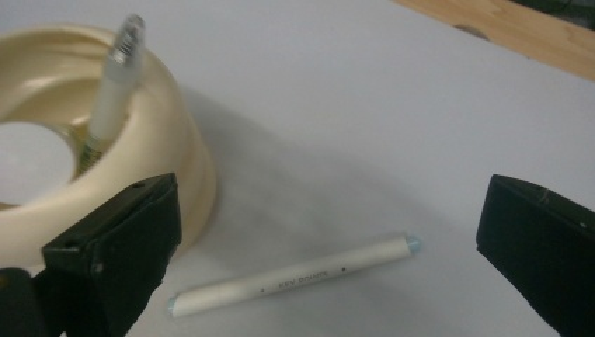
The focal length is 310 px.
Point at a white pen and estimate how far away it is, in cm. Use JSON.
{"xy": [236, 291], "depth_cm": 16.7}
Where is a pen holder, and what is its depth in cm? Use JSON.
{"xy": [52, 55], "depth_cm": 13.5}
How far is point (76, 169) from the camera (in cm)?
10.2
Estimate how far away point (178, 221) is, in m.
0.085
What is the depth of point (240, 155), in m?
0.212
